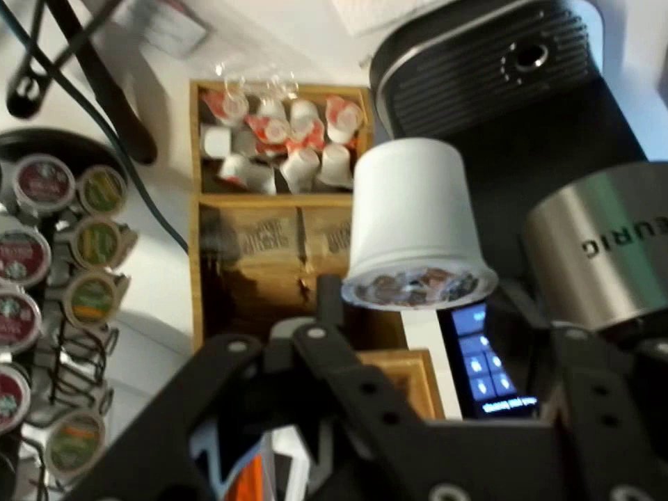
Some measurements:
The camera is separated from the coffee maker near (637,240) by 29.2 centimeters.
The 3D distance between the spot at (12,179) and the coffee maker near (637,240) comes to 47.7 centimeters.
In terms of distance to the camera, between the coffee pod near (417,202) and the spot at (579,447) the larger belongs to the coffee pod near (417,202).
The distance from the coffee pod near (417,202) to the spot at (488,458) is 8.9 centimeters.
Looking at the spot at (488,458) and the spot at (12,179), the camera sits closer to the spot at (488,458).
The depth at the spot at (53,42) is 39.8 centimeters.
Measured from the camera, the spot at (175,47) is 42.9 centimeters away.
The image puts the spot at (455,381) at a depth of 41.8 centimeters.
